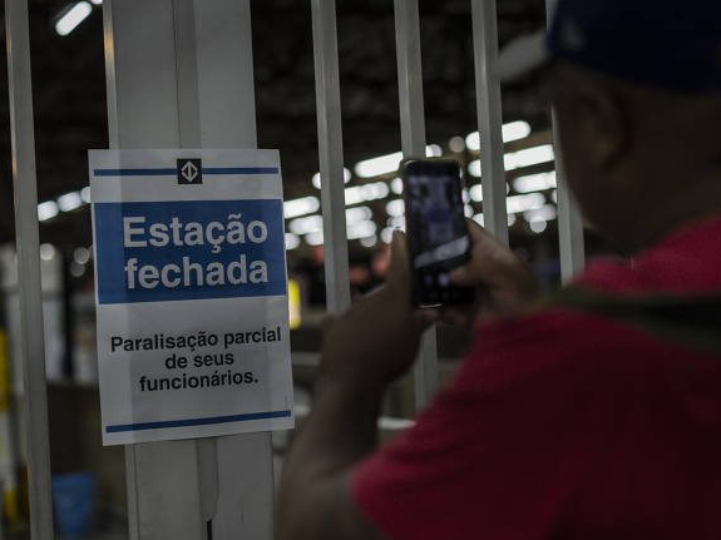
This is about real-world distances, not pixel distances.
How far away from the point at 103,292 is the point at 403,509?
968 mm

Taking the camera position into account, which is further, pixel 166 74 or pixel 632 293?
pixel 166 74

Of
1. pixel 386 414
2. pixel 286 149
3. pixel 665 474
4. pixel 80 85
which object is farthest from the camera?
pixel 286 149

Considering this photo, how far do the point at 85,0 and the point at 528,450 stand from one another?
5.24 meters

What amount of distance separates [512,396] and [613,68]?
0.33 meters

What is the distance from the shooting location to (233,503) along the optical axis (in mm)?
1807

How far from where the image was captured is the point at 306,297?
21116 mm

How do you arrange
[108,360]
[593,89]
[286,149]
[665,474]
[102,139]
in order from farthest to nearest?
1. [286,149]
2. [102,139]
3. [108,360]
4. [593,89]
5. [665,474]

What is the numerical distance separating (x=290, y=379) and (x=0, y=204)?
14449 mm

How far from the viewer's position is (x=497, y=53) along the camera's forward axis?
6.63 ft

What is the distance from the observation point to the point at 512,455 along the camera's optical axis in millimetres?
819

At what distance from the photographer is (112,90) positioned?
5.74ft

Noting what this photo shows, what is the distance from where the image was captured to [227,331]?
5.76 feet

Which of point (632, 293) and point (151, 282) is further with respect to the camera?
point (151, 282)

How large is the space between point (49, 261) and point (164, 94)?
27.8 m

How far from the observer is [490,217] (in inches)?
78.5

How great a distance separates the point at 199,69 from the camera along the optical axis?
5.89 feet

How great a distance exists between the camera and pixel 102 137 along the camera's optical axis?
15966 millimetres

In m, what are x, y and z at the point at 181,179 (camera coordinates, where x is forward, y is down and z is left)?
(1.74, -0.16, 0.32)

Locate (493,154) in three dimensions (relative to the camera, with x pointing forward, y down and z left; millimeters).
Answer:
(2028, -240, -277)

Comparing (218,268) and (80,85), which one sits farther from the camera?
(80,85)

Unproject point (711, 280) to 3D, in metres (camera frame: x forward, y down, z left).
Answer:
(0.89, 0.01, -0.32)

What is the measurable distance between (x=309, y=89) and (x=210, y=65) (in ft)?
46.2
